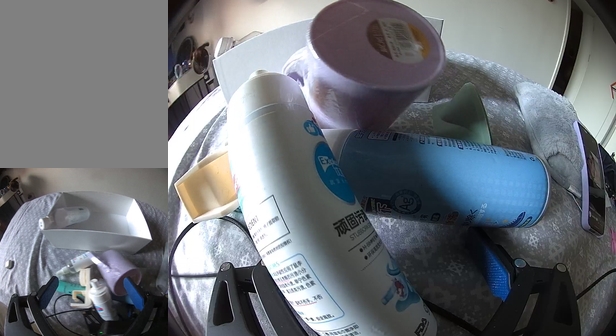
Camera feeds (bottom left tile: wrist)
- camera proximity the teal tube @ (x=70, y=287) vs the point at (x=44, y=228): The point at (x=44, y=228)
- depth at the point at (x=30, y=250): 28.3 centimetres
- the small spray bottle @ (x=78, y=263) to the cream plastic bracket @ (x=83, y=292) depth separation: 4.6 centimetres
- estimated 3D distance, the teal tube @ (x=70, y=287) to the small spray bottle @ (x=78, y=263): 7.1 centimetres
